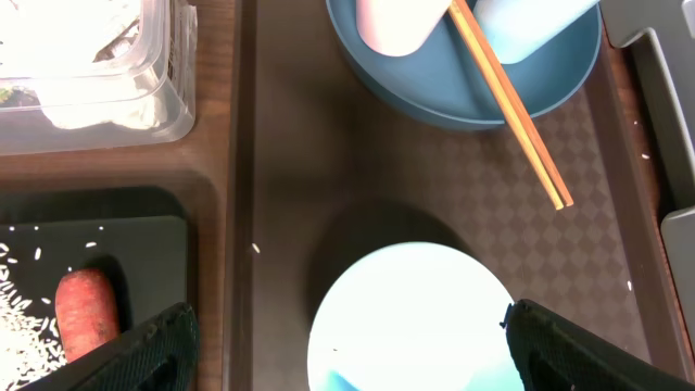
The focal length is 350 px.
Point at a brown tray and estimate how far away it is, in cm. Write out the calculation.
Location: (370, 180)
Opposite edges: (236, 194), (644, 194)
Apparent size = 644 - 236 = 408 px
Actual size ≈ 30.8 cm
Depth = focal length · actual size / apparent size = 350 · 30.8 / 408 = 26.4 cm
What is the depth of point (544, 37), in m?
0.24
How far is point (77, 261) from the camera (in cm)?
21.8
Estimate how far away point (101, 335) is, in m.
0.19
